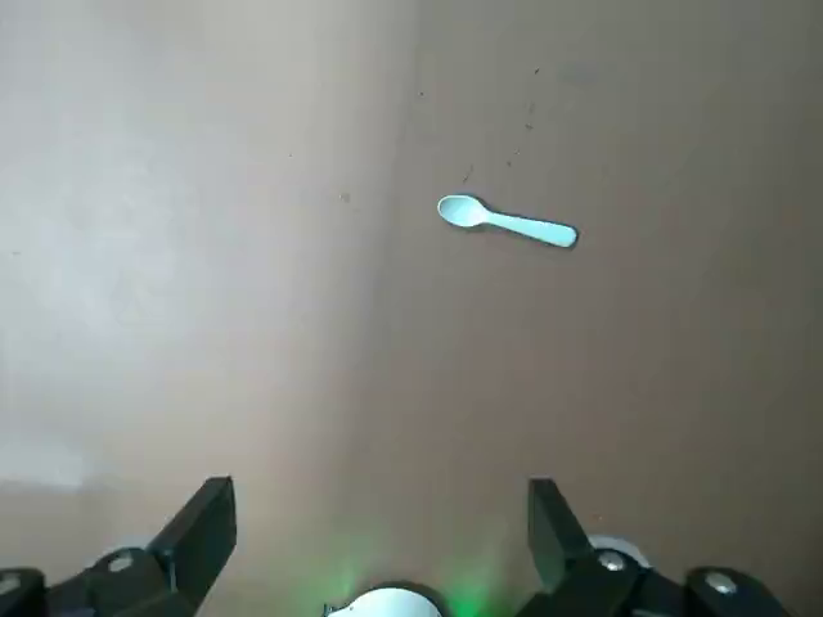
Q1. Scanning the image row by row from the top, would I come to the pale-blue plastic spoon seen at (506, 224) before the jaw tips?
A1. yes

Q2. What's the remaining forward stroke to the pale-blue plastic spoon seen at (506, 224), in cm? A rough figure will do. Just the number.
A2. 42

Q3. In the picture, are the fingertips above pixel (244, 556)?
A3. yes

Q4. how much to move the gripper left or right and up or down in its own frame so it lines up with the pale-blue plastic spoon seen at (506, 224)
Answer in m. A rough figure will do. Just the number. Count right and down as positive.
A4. 0.11, -0.10

